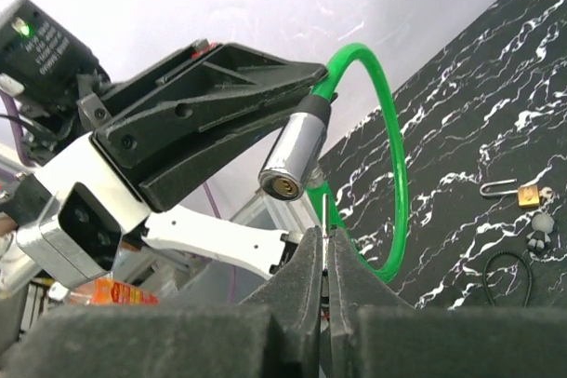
Q1. Set the gripper width for the probably slick lock barrel seen at <291, 160>: how wide is it?
A1. 2.1 cm

Q2. What's the depth of the probably slick lock barrel seen at <291, 160> in this frame?
A2. 17.6 cm

